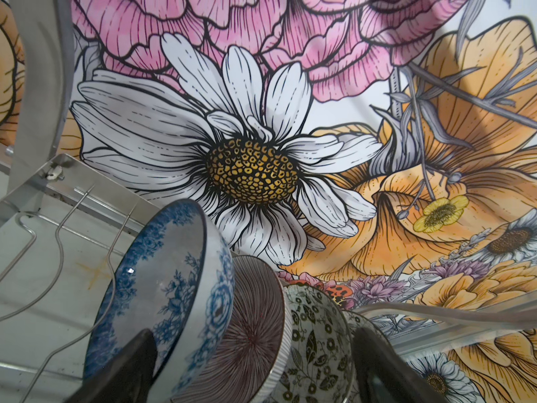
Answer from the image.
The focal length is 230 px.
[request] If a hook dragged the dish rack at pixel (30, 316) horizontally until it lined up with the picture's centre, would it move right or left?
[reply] right
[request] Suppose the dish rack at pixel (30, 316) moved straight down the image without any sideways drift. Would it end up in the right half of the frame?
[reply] no
